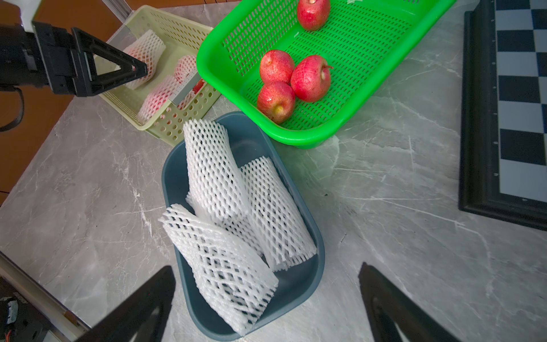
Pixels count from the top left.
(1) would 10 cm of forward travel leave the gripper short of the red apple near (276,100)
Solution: Yes
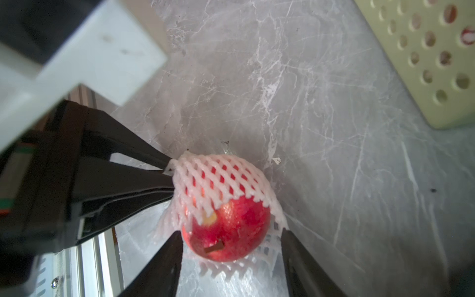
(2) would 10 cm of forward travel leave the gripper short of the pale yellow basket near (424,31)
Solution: No
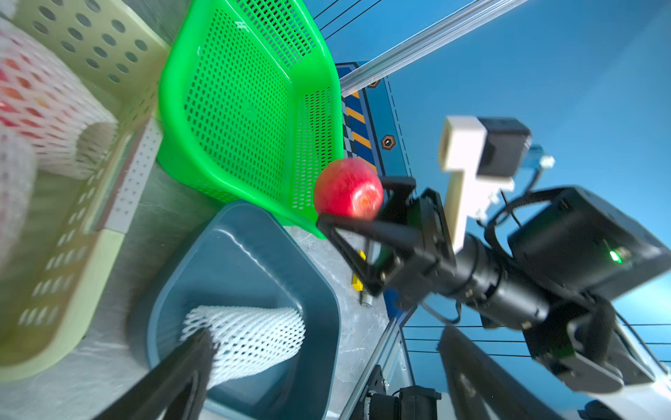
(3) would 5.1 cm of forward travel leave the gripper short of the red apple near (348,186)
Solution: Yes
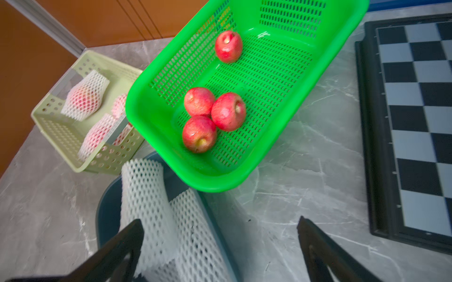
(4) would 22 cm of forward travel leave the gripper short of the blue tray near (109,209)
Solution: No
